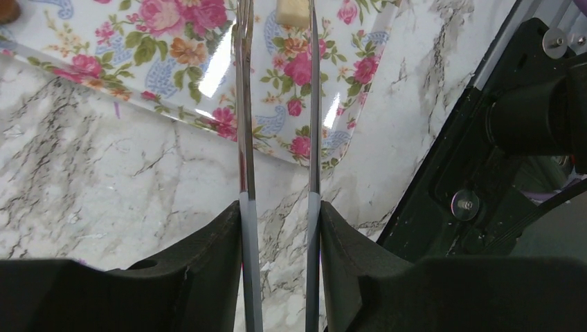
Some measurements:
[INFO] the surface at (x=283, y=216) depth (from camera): 0.243 meters
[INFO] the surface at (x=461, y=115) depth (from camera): 0.274 meters
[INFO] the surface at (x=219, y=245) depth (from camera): 0.094 meters
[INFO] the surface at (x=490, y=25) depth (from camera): 0.279 meters
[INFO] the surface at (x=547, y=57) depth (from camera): 0.288 meters
